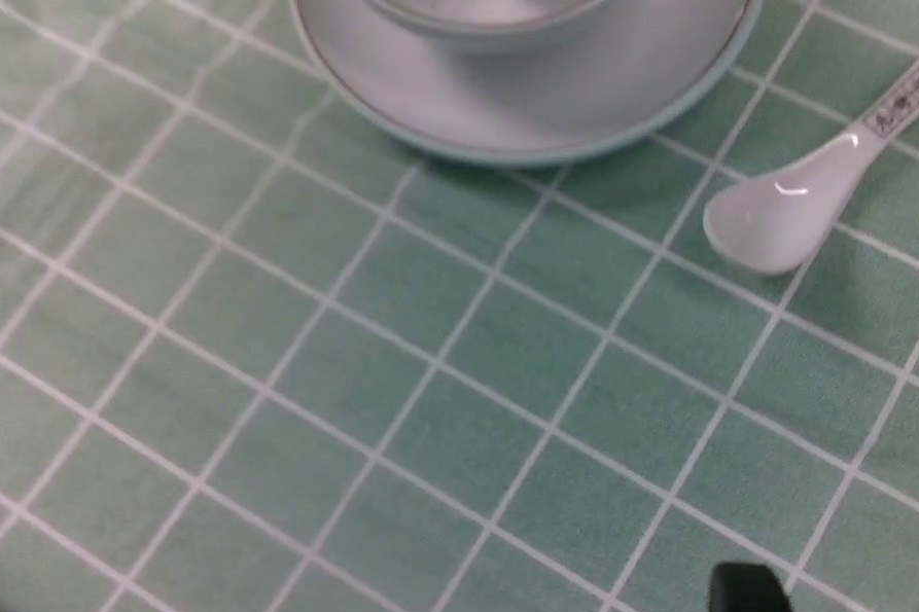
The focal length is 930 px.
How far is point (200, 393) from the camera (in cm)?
33.7
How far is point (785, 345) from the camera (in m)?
0.334
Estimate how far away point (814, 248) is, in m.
0.342
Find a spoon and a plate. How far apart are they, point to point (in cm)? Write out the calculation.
Spoon: pixel (772, 217), depth ≈ 33.1 cm
Plate: pixel (548, 106), depth ≈ 35.3 cm
Offset in the image plane ≈ 9.2 cm
Depth offset = 35.3 - 33.1 = 2.2 cm
Straight-line distance = √(offset in the image plane² + depth offset²) = √(9.2² + 2.2²) = 9.5 cm
